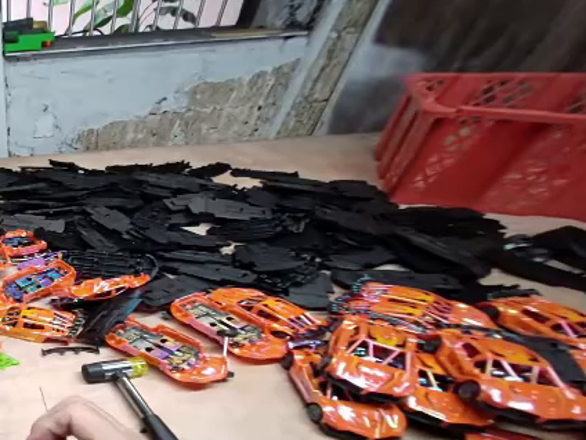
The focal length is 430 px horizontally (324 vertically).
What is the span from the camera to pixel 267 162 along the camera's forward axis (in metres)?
1.247

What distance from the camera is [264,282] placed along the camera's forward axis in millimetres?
664

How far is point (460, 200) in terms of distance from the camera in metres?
1.092

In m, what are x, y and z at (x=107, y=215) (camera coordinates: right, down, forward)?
(-0.245, -0.034, 0.764)

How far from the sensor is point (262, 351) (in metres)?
0.515

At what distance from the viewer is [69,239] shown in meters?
0.651

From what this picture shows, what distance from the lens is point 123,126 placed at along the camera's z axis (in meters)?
2.230

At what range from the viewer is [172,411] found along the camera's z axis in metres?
0.401

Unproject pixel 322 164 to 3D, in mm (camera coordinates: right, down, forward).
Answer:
(60, -161, 1287)

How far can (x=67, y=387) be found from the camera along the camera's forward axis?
1.258ft

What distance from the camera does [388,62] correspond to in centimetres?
268.7
